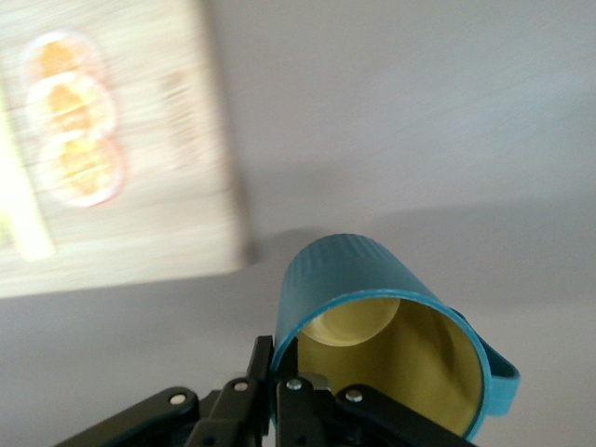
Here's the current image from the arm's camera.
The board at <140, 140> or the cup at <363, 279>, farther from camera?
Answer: I'd go with the board.
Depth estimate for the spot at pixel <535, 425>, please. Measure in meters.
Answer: I'd estimate 0.285 meters.
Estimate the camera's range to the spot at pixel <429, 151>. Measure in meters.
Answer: Its depth is about 0.260 meters.
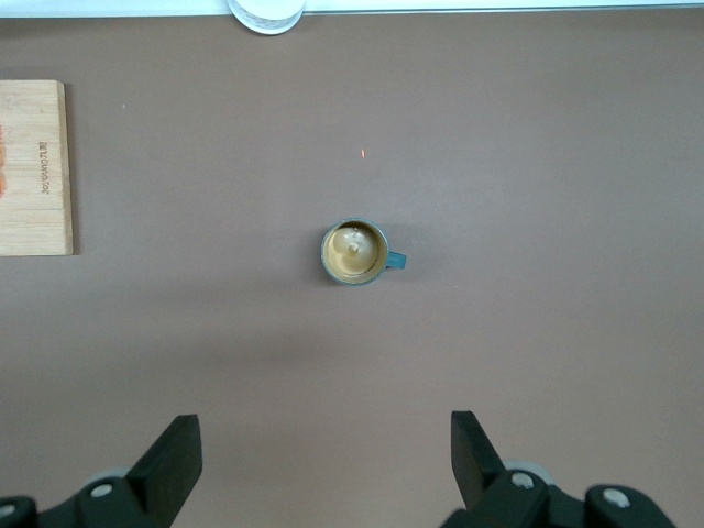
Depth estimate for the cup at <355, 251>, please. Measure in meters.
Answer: I'd estimate 0.600 meters.
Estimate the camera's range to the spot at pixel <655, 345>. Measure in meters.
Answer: Its depth is about 0.612 meters.
